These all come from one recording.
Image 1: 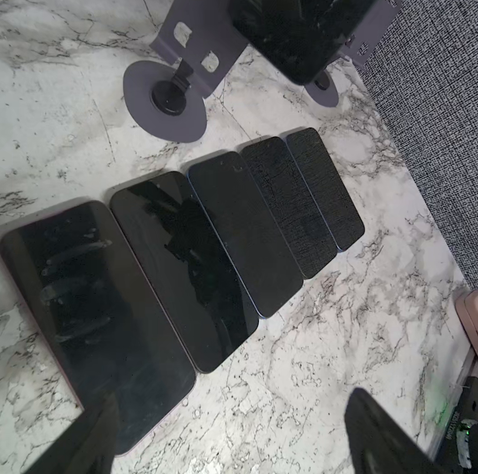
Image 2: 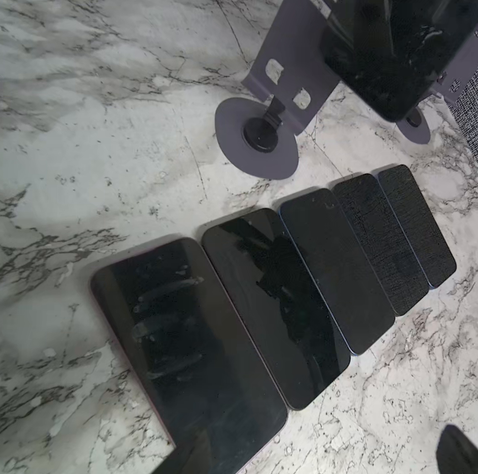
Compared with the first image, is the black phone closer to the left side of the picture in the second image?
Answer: no
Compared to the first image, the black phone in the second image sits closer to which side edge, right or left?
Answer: right
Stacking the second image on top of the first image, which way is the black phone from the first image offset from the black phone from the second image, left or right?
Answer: left
